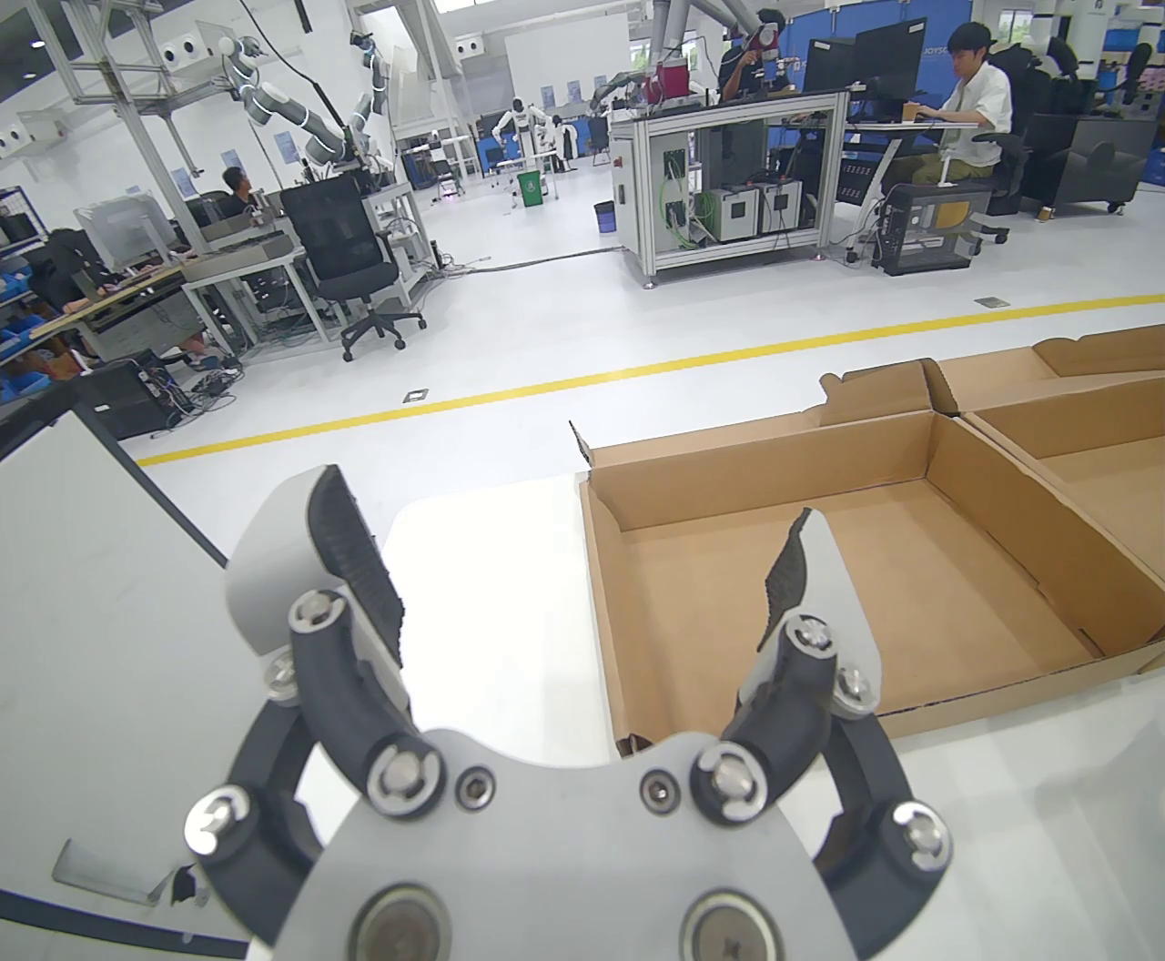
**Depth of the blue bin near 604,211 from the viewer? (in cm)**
391.1 centimetres

